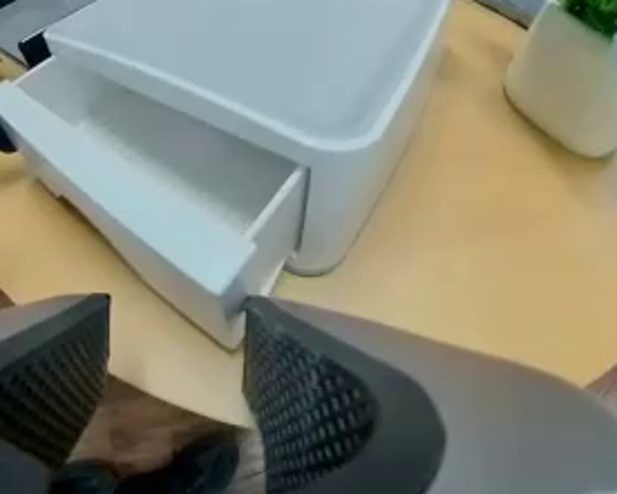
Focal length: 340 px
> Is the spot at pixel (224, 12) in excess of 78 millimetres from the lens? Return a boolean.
true
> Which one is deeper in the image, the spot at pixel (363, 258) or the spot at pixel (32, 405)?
the spot at pixel (363, 258)
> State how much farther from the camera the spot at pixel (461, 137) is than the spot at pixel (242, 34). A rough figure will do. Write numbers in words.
ninety-seven millimetres
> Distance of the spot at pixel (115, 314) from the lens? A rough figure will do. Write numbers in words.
one hundred forty-nine millimetres
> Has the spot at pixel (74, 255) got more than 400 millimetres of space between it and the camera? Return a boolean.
false
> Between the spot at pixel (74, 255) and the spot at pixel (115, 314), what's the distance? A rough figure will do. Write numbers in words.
forty-four millimetres
